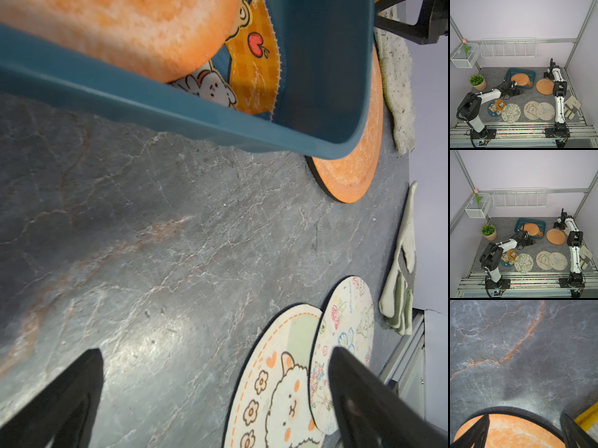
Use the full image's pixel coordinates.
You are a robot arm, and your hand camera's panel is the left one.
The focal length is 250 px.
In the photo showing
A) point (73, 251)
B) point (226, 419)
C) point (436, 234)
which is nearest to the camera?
point (73, 251)

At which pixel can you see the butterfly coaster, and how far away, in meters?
[349,310], 0.323 meters

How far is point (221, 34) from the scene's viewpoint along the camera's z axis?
0.444ft

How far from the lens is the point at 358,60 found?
0.17 metres

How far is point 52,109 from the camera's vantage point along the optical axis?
0.11m

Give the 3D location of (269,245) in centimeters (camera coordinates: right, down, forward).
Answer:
(3.8, 1.7, 21.8)

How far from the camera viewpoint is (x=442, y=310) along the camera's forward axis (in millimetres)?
562

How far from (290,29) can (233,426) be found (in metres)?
0.29

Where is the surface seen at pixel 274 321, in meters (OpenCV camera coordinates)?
(0.044, 0.080, 0.224)

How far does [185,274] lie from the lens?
0.16 m

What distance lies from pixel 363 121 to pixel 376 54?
28.3cm

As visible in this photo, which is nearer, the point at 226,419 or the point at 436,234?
the point at 226,419

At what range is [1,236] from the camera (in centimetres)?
9.9

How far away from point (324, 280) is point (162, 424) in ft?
0.67

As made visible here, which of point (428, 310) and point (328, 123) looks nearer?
point (328, 123)

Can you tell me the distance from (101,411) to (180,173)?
5.14 inches

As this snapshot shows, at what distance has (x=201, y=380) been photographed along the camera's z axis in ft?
0.57

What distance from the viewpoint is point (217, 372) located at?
0.18 m
